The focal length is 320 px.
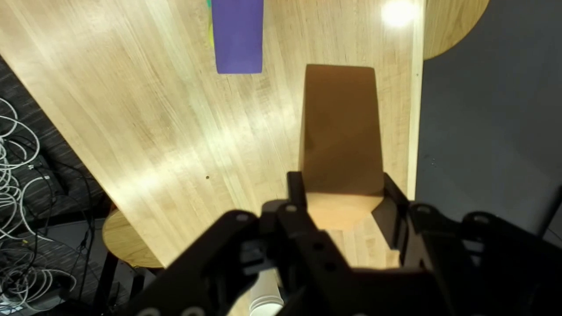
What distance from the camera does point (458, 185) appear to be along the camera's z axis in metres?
2.09

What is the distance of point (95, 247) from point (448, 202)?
2178 mm

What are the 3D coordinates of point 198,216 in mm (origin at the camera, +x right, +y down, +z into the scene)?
(-166, 117, 648)

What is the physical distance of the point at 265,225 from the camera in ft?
0.40

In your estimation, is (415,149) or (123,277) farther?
(123,277)

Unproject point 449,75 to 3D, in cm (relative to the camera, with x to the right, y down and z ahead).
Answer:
(84.2, -41.4, 161.5)

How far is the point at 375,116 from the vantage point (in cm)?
16.7

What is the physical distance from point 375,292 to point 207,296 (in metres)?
0.04

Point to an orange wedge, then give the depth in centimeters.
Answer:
(342, 131), 16.3 centimeters

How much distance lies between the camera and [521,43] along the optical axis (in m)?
1.60

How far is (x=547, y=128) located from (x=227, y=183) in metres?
2.19

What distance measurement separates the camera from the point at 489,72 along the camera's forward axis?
1.66 metres

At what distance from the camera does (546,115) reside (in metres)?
1.89

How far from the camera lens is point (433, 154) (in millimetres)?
1889

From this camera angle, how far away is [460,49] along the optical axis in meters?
1.55

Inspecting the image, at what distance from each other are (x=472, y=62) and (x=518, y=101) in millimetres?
446

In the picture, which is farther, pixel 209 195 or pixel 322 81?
pixel 209 195

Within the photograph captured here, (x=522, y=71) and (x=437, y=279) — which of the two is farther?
(x=522, y=71)
